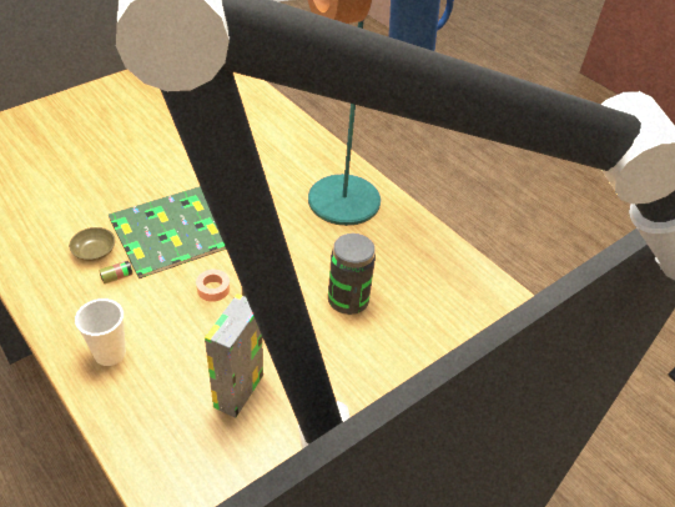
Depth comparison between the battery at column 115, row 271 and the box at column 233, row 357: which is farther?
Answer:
the battery
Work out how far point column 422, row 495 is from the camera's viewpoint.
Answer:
~74.7 cm
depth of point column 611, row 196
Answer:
~258.3 cm
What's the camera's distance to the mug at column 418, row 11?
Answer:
~94.7 cm
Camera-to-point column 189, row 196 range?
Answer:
~129.6 cm
